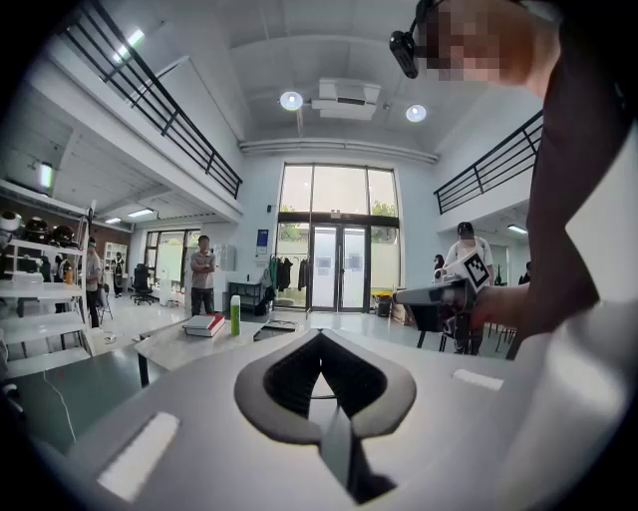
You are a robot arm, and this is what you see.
How far away from the viewer does the point at (223, 148) sit? Answer in m. Tell me briefly. The depth is 3.06 m.
Is the point at (390, 233) less than 9.9 m away from where the picture was taken? Write 1 for yes and 0 for no. 1
Tell me the depth offset from the point at (239, 334) to the point at (454, 223). Answer in m. Tell me briefly. About 2.33 m.
